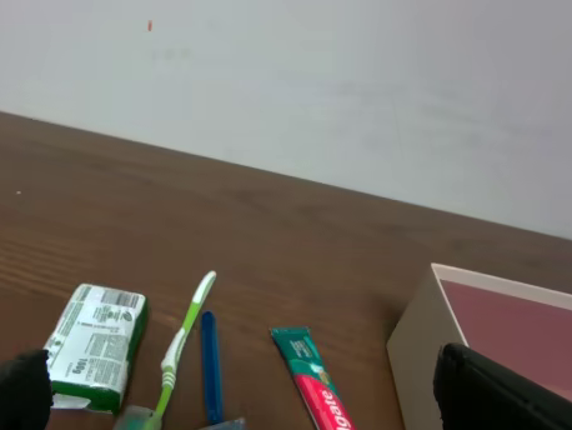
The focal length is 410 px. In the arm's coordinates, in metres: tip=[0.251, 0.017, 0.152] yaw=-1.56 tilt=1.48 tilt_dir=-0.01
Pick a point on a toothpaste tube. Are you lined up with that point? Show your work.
Toothpaste tube: pixel (291, 338)
Going straight down, the gripper lands: below the picture
Gap right in the picture: about 0.081 m
Gap up in the picture: about 0.170 m
Picture right, in the arm's axes = (cos(yaw), sin(yaw)) = (cos(-1.56), sin(-1.56)) = (0.011, -1.000)
Picture up, in the arm's axes = (-sin(yaw), cos(yaw)) = (1.000, 0.011)
Move = gap right * picture right + gap up * picture up = 0.081 * (0.011, -1.000) + 0.170 * (1.000, 0.011) = (0.171, -0.079) m
Target = tip + move = (0.251, 0.017) + (0.171, -0.079) = (0.422, -0.062) m
Length of the move = sqrt(0.171^2 + (-0.079)^2) = 0.188 m
Lined up (within 0.02 m)? 0.188 >= 0.02, so no
